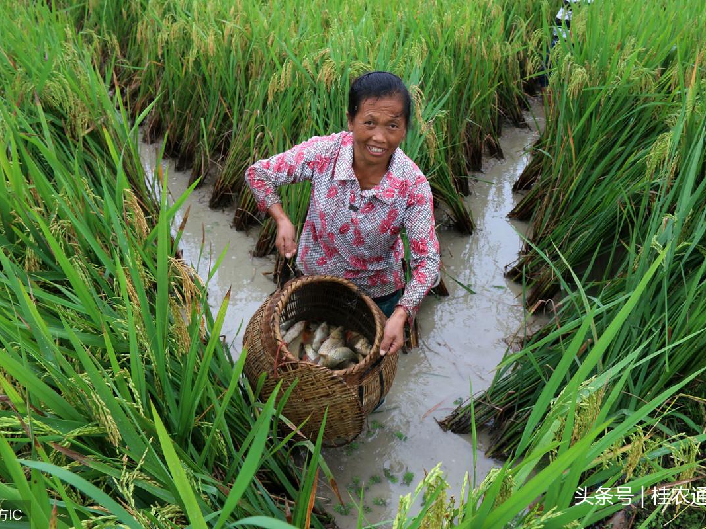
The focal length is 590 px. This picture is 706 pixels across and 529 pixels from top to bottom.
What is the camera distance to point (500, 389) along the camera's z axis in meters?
2.11

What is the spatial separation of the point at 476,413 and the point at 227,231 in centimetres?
165

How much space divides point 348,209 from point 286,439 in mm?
937

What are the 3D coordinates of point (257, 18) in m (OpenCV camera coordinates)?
(-0.52, -1.34, 3.23)

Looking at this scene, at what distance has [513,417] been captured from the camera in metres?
2.03

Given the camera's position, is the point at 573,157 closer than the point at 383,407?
No

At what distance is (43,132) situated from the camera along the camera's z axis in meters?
2.17

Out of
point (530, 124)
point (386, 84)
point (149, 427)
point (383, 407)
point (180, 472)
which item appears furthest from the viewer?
point (530, 124)

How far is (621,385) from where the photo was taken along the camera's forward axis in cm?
124

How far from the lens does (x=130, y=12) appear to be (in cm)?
435

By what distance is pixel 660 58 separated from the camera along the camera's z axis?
2.74 meters

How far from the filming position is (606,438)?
114 cm

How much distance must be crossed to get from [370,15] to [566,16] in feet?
6.04

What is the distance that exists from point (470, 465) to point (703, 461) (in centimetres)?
72

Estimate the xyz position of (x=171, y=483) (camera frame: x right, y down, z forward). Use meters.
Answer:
(-0.34, 0.41, 1.11)

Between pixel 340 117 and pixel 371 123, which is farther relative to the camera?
pixel 340 117

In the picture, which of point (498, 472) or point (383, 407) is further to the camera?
point (383, 407)

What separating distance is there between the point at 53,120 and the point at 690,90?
2.35 meters

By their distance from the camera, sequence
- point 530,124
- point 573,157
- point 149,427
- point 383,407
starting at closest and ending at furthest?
point 149,427 → point 383,407 → point 573,157 → point 530,124

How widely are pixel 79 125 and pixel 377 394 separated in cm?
148

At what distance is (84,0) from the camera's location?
4446 millimetres

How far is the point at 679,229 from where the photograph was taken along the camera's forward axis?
70.7 inches

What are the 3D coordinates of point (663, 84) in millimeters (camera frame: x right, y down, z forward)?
(1421, -821, 2704)
